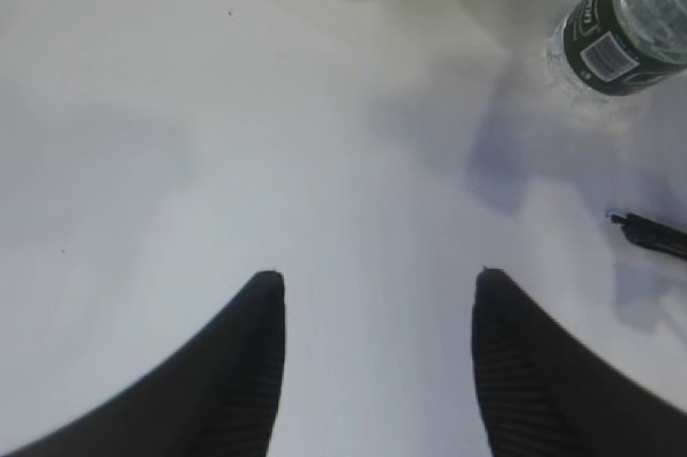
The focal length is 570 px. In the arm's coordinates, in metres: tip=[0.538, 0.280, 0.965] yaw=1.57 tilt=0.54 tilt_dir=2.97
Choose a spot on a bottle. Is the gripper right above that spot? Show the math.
Bottle: at (663, 13)
Spot straight below the gripper: (337, 275)
Gap right in the image ≈ 0.128 m
Gap up in the image ≈ 0.112 m
Image right, in the arm's axes = (cos(yaw), sin(yaw)) = (cos(1.57), sin(1.57)) = (0.001, 1.000)
Image up, in the arm's axes = (-sin(yaw), cos(yaw)) = (-1.000, 0.001)
Move = gap right · image right + gap up · image up = 0.128 · (0.001, 1.000) + 0.112 · (-1.000, 0.001) = (-0.112, 0.128) m
New position = tip + move = (0.538, 0.280) + (-0.112, 0.128) = (0.426, 0.408) m
Length of the move = √((-0.112)² + 0.128²) = 0.170 m
Lined up (within 0.02 m)? 0.170 ≥ 0.02, so no
